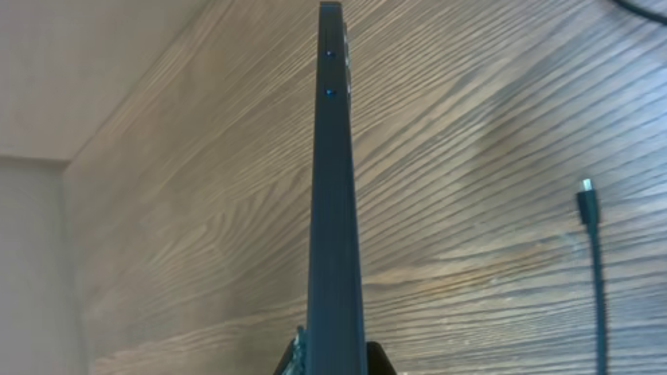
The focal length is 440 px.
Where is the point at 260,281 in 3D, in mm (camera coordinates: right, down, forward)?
(-79, 102, 473)

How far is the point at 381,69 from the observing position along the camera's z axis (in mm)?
370

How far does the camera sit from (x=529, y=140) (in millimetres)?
288

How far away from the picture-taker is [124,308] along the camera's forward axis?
69.8 cm

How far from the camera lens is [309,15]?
428 mm

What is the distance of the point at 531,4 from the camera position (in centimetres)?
28.9

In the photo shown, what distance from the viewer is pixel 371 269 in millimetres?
373

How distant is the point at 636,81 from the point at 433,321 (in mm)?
211

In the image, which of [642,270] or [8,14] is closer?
[642,270]

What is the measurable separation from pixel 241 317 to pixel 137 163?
0.32 m

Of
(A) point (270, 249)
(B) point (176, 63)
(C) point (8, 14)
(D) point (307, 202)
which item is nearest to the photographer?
(D) point (307, 202)

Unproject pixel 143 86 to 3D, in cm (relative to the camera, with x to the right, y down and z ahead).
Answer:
(-27.8, -14.8, 65.4)

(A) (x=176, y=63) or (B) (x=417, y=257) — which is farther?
(A) (x=176, y=63)

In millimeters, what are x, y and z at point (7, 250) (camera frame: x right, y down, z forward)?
(-589, 115, 801)

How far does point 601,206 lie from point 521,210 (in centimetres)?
4.9

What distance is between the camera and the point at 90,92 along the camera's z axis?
0.66 meters

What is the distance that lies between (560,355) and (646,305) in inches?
2.40

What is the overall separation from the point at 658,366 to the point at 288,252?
1.025 ft

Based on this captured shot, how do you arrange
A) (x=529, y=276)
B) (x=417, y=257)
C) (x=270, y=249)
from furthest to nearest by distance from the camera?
(x=270, y=249) → (x=417, y=257) → (x=529, y=276)

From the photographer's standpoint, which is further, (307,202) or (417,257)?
(307,202)

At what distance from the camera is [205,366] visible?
54.1cm

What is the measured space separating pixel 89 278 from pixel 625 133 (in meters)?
0.84

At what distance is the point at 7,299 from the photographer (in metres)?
0.78
